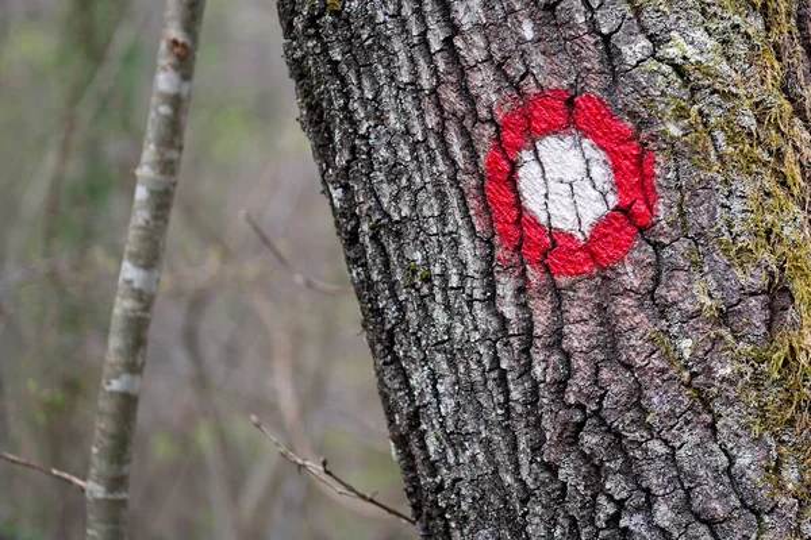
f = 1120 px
1. Is the trail marker on tree located at x=569, y=184 small enough across to fit a 0.046 meters opening? Reply YES or NO.
NO
2. I want to know how far the trail marker on tree located at x=569, y=184 is from the camera. Roughly is fine. Use a full sentence.
In camera coordinates, the trail marker on tree located at x=569, y=184 has a depth of 0.58 meters.
3. Edge to edge, how wide is the white painted circle located at x=567, y=182? Roughly is fine. Use a full sentence.
Side to side, the width of the white painted circle located at x=567, y=182 is about 0.05 meters.
